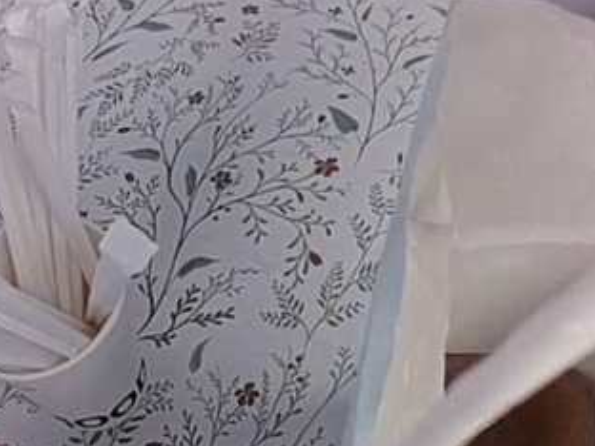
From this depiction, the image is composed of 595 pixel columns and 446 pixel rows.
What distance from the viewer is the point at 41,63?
0.231m

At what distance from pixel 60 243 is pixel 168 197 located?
17.1 centimetres

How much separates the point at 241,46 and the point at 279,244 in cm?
21.3

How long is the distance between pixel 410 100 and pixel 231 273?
0.691 ft

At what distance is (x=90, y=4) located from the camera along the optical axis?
600mm

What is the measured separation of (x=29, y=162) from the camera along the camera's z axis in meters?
0.257

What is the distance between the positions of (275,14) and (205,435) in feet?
1.278

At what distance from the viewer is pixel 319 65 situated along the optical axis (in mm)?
536

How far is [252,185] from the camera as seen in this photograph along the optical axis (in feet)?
1.500

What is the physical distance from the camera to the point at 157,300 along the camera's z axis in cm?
40.4

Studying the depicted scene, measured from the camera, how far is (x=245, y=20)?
1.892 ft

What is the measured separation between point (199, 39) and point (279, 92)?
0.103 meters

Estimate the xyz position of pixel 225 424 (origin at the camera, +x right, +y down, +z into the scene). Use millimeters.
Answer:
(-41, 113, 355)

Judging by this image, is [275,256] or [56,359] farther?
[275,256]

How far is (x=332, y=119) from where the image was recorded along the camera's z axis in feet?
1.631

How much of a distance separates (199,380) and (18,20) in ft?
0.753

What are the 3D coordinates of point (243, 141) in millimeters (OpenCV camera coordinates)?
(-41, -61, 484)

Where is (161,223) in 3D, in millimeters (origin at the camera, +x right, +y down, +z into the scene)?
(-93, 0, 438)

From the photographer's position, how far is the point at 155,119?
499 mm

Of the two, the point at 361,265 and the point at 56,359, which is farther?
the point at 361,265
